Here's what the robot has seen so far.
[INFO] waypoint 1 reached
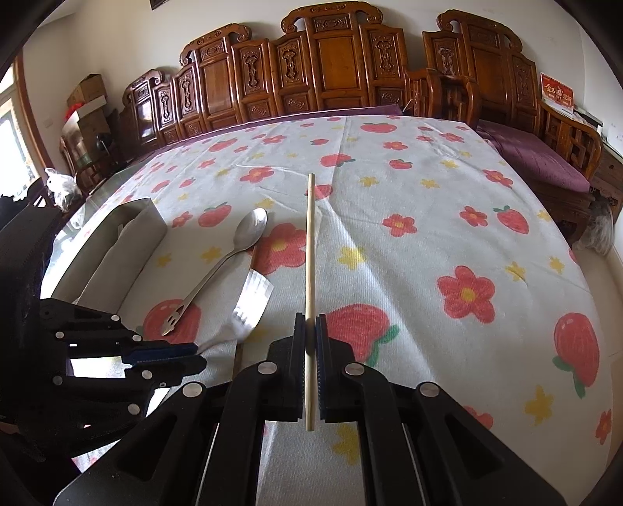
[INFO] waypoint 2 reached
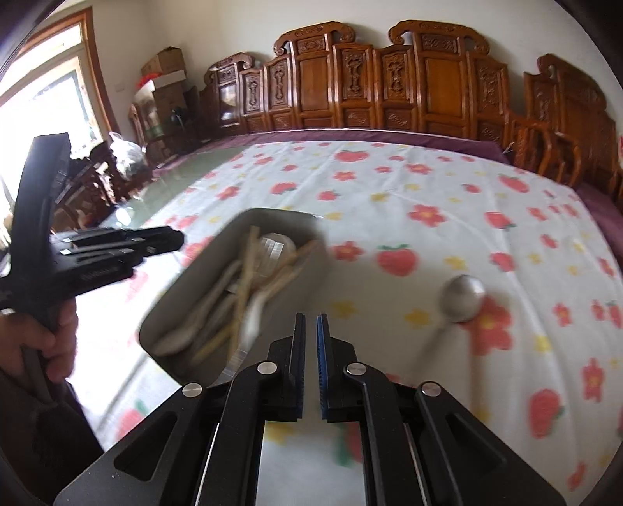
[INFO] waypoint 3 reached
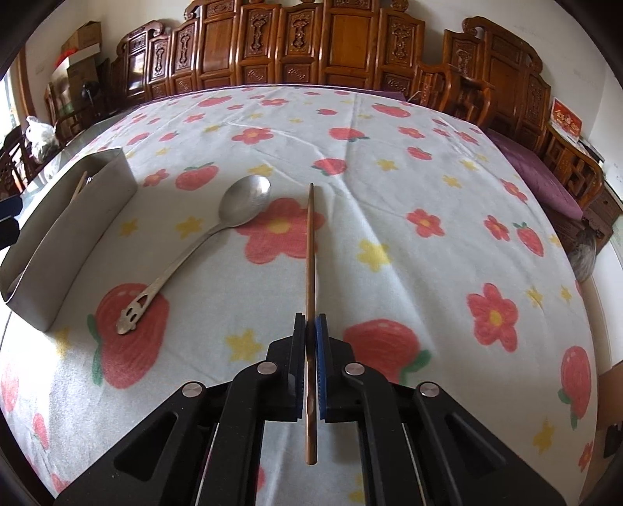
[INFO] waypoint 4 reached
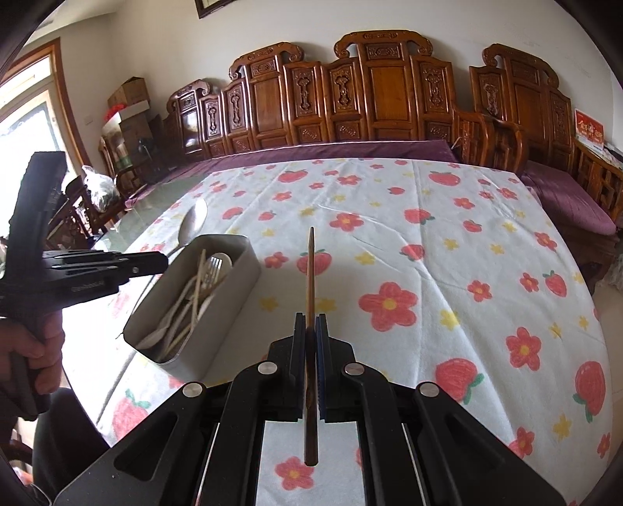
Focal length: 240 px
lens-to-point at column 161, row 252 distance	46 cm
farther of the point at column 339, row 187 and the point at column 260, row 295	The point at column 339, row 187
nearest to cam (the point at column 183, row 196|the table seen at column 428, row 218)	The table seen at column 428, row 218
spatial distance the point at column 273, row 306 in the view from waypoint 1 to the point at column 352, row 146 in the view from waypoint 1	32 cm
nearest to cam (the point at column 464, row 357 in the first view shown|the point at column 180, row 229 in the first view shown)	The point at column 464, row 357 in the first view shown
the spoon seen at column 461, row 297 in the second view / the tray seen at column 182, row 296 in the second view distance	29 cm
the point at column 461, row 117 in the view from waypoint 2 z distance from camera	82 cm
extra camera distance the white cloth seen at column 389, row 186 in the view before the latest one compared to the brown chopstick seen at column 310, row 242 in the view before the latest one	5 cm
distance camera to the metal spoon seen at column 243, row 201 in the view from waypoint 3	18 cm
